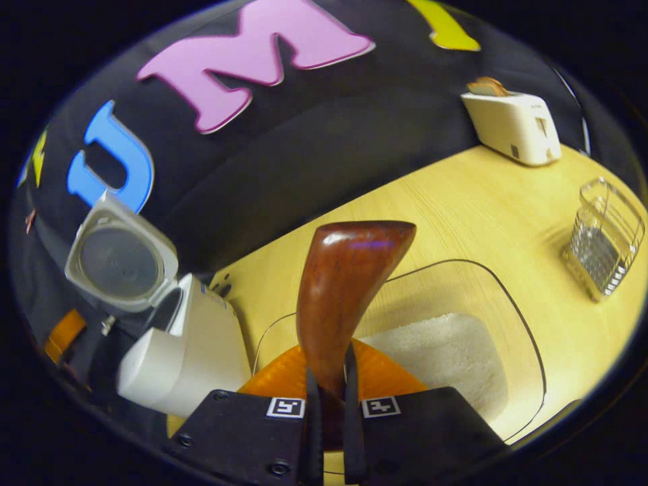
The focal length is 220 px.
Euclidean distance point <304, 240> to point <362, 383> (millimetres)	469
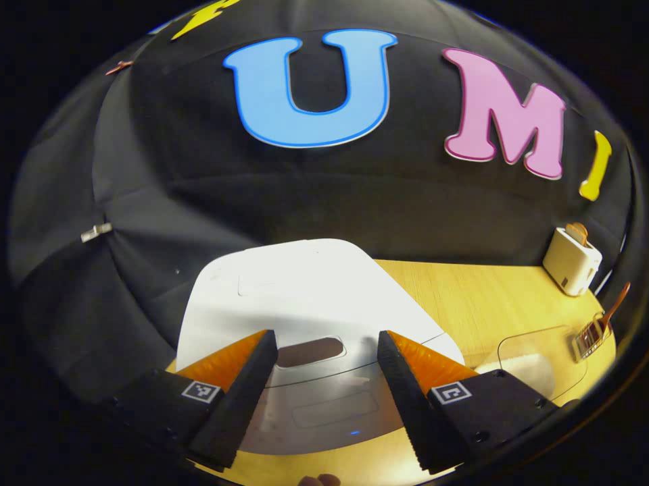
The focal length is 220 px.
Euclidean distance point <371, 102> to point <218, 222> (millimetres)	511
